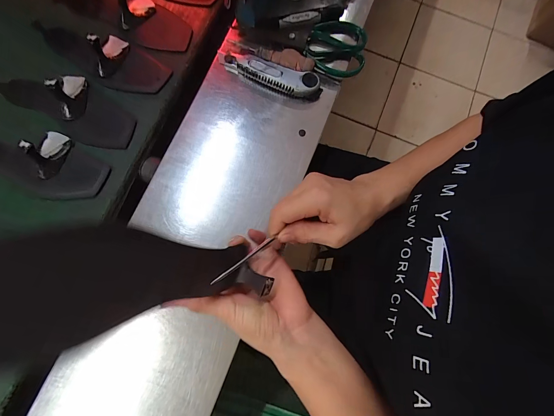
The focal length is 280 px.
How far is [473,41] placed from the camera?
147.0cm

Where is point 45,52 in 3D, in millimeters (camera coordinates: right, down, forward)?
(-373, -251, 448)

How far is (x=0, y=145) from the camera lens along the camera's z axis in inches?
16.07

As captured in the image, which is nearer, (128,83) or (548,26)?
(128,83)

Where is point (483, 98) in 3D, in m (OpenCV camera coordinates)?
(0.997, -0.528, 1.344)

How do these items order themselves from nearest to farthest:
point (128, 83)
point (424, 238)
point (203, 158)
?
1. point (424, 238)
2. point (203, 158)
3. point (128, 83)

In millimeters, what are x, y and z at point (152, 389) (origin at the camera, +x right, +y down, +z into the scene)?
(-150, 219, 334)

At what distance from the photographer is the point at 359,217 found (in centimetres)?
27.8

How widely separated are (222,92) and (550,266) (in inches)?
16.76

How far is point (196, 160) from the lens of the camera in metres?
0.40

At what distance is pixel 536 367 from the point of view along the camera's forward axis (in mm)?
179

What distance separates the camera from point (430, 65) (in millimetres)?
1541

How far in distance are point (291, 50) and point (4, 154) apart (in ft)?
1.48

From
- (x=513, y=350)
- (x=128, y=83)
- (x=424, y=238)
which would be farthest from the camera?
(x=128, y=83)

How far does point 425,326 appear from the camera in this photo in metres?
0.20

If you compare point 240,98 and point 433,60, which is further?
point 433,60

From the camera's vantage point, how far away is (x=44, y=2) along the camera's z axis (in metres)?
0.47

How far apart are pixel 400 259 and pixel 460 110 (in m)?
1.41

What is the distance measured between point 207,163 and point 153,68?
196mm

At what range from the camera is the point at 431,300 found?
20.9 centimetres

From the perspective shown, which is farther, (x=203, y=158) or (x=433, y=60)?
(x=433, y=60)

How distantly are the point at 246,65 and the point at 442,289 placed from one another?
39.7cm

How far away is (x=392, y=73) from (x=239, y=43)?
118.3 cm
